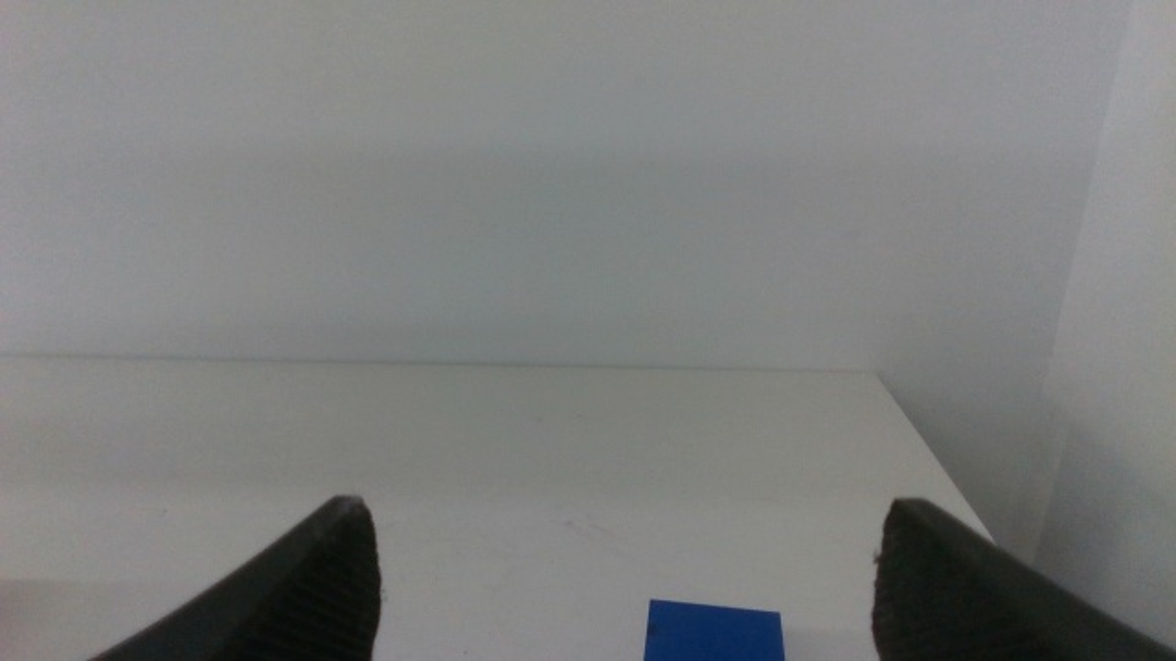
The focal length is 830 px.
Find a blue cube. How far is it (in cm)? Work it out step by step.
Pixel: (715, 630)
Edges: (647, 629), (781, 629)
Apparent size = 781 - 647 = 134 px
Actual size: about 5.2 cm
Distance = focal length * actual size / apparent size = 830 * 5.2 / 134 = 32.2 cm
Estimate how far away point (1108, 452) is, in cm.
58.3
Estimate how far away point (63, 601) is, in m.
0.40
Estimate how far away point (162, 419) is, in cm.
58.3
